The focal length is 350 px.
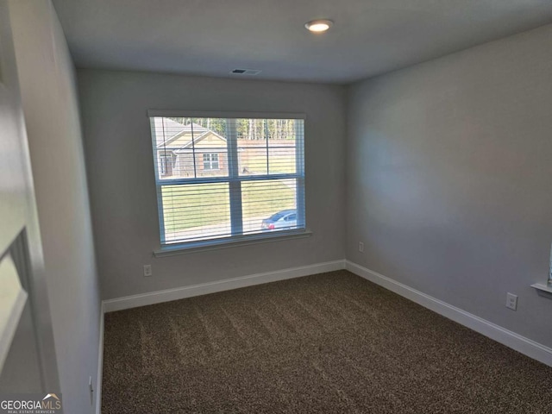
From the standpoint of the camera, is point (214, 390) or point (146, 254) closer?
point (214, 390)

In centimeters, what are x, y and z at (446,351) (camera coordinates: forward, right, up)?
(265, 130, -110)

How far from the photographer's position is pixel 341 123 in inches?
168

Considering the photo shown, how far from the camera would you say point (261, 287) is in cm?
399

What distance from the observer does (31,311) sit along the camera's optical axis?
1.83ft

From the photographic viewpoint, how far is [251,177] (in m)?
3.93

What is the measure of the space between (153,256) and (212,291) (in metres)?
0.76

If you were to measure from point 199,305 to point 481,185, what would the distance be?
2809 millimetres

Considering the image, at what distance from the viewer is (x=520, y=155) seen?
2.50m

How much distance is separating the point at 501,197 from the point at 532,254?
1.48ft

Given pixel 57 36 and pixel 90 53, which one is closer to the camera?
pixel 57 36

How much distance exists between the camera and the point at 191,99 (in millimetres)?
3521

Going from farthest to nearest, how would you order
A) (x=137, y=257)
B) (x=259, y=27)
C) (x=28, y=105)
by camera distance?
(x=137, y=257) > (x=259, y=27) > (x=28, y=105)

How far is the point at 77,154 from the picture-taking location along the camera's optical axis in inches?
90.1

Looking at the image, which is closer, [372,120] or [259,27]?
[259,27]

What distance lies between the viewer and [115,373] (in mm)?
2475

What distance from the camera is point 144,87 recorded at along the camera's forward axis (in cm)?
332

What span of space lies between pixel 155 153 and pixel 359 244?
258cm

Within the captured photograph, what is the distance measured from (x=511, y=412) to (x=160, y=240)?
10.2 feet

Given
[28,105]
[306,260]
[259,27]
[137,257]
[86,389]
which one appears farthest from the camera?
[306,260]

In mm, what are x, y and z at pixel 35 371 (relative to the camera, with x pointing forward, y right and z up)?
(552, -381, -261)

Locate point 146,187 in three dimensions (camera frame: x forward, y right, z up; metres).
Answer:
(3.46, -1.29, 0.19)

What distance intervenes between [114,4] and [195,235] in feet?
7.80
